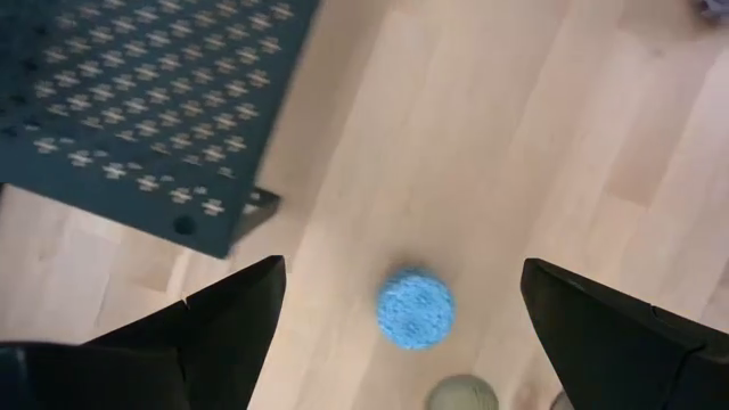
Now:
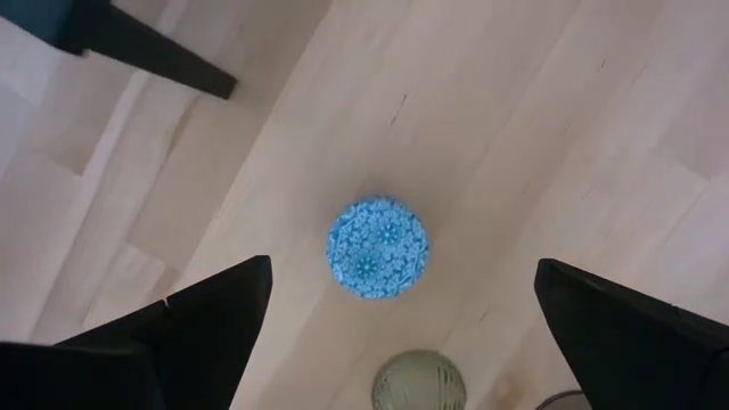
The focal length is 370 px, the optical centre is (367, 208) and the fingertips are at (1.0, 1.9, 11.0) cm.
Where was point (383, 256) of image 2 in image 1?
[422, 317]
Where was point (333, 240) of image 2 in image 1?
[383, 312]
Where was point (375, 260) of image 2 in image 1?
[416, 320]
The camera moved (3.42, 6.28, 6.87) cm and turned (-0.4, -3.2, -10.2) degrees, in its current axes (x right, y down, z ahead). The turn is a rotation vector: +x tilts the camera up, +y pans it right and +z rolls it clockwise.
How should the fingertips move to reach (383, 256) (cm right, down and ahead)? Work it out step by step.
Match in image 1: (422, 317)
Lens distortion: small
Without the rotation = (422, 317) rotated by (0.4, 3.2, 10.2) degrees = (423, 325)
Shift in y = 325 − 256 = 69 px
Pixels from centre = 325 − 208 = 117 px
Depth = (focal length × move down − pixels from centre × move ahead) / shift = (370 × 6.28 − 117 × 6.87) / 69 = (2323.6 − 803.79) / 69 = 1519.81 / 69 = 22.0 cm
Right of the camera = (x − centre x) × depth / focal length = (383 − 367) × 22.0 / 370 = 1.0 cm
Down from the camera = (y − centre y) × depth / focal length = (256 − 208) × 22.0 / 370 = 2.9 cm
Offset = (right, down, depth) − fingertips = (1.0, 2.9, 22.0) − (1.0, 1.9, 11.0) = (0.0, 1.0, 11.0) cm
Between the fingers? no
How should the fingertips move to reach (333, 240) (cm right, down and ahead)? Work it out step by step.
Match in image 1: (383, 312)
Lens distortion: small
Without the rotation = (383, 312) rotated by (0.4, 3.2, 10.2) degrees = (385, 313)
Shift in y = 313 − 240 = 73 px
Pixels from centre = 313 − 208 = 105 px
Depth = (focal length × move down − pixels from centre × move ahead) / shift = (370 × 6.28 − 105 × 6.87) / 73 = (2323.6 − 721.35) / 73 = 1602.25 / 73 = 21.9 cm
Right of the camera = (x − centre x) × depth / focal length = (333 − 367) × 21.9 / 370 = -2.0 cm
Down from the camera = (y − centre y) × depth / focal length = (240 − 208) × 21.9 / 370 = 1.9 cm
Offset = (right, down, depth) − fingertips = (-2.0, 1.9, 21.9) − (1.0, 1.9, 11.0) = (-3.0, 0.0, 10.9) cm
Between the fingers? no
